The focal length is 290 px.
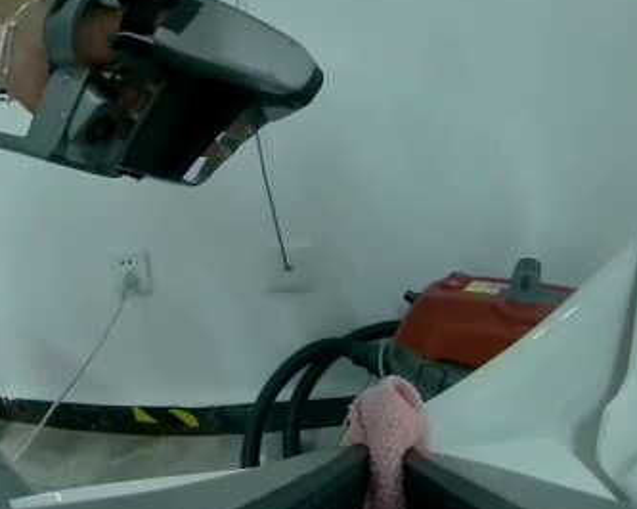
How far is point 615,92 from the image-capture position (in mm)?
365

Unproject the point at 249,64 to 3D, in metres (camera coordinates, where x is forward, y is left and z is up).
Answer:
(0.130, 0.035, 0.089)

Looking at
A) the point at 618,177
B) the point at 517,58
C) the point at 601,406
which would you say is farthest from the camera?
the point at 517,58

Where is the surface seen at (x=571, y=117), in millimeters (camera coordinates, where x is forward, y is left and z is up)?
(495, -549, 345)

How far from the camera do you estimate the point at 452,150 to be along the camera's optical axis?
57.8 centimetres

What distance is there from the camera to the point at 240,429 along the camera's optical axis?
0.635 m

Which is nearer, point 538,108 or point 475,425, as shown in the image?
point 475,425

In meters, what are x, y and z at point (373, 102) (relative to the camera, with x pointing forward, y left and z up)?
(0.566, -0.101, 0.311)

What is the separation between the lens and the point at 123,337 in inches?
24.33

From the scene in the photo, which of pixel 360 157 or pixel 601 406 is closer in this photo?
pixel 601 406

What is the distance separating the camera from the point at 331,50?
0.548 m

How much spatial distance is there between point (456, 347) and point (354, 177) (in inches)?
15.75

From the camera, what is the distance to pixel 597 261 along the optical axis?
41.6cm

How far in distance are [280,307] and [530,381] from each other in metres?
0.541

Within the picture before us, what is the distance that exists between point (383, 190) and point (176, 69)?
0.500 meters

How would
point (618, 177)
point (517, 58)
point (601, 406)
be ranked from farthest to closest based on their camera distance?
point (517, 58)
point (618, 177)
point (601, 406)

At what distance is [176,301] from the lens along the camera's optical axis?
0.611m

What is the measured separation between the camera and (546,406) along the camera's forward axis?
0.100 meters

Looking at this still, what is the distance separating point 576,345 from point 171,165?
0.252 metres

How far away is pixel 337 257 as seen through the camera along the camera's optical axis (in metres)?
0.606

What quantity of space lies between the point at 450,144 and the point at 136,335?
80.7 centimetres

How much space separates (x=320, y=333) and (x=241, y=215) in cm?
29.6

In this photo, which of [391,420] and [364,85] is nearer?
[391,420]
